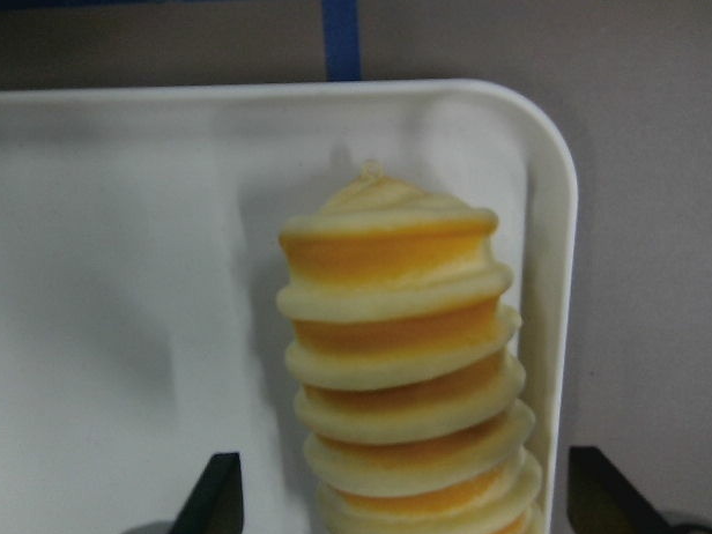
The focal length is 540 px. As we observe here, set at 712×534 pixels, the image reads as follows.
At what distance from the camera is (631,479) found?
0.628 feet

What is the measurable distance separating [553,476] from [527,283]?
6.5 cm

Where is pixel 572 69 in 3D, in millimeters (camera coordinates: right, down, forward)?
(62, -57, 154)

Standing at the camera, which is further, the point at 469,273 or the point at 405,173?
the point at 405,173

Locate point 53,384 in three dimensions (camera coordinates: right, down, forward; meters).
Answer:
(-0.098, 0.038, 0.175)

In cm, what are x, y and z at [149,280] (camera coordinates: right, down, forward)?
(-6.4, 0.4, 16.6)

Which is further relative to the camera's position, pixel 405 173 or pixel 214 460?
pixel 405 173

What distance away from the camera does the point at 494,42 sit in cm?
15.1

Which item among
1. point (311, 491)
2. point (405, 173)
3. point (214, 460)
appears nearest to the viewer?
point (214, 460)

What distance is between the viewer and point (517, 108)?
0.485 ft

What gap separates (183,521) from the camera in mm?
112

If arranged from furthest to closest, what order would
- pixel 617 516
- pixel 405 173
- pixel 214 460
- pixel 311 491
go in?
pixel 311 491 > pixel 405 173 > pixel 214 460 > pixel 617 516

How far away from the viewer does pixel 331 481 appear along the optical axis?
146mm

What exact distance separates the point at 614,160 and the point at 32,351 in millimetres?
190

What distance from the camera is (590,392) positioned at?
182 mm

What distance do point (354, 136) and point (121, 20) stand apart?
0.071 meters

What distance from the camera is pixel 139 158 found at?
15.6 cm

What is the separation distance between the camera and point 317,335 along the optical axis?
0.443 feet

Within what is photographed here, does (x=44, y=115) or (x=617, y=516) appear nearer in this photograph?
(x=617, y=516)

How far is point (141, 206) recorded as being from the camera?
16.0 centimetres

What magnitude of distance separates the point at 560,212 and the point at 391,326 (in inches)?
2.59

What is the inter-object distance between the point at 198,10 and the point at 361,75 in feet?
0.157

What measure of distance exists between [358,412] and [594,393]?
9.3 centimetres
